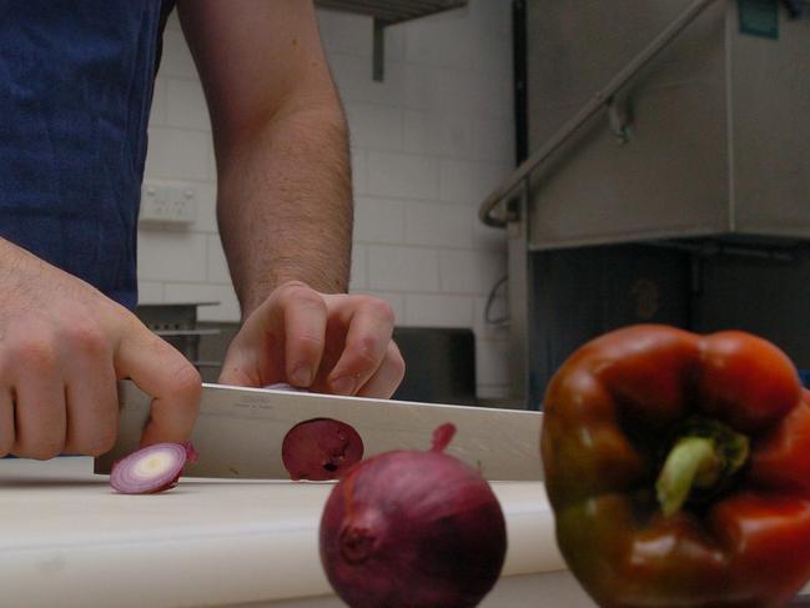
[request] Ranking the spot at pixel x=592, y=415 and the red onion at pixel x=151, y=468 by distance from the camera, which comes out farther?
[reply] the red onion at pixel x=151, y=468
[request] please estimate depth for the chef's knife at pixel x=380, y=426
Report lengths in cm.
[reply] Around 104.5 cm.
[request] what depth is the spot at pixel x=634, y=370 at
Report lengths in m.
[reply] Roughly 0.639 m from the viewpoint.
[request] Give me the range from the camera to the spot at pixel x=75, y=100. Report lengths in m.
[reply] It's about 1.298 m away.
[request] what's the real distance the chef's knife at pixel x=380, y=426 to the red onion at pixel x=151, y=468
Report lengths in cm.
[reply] roughly 15.1 cm
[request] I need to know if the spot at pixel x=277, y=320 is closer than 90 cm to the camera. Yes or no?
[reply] no
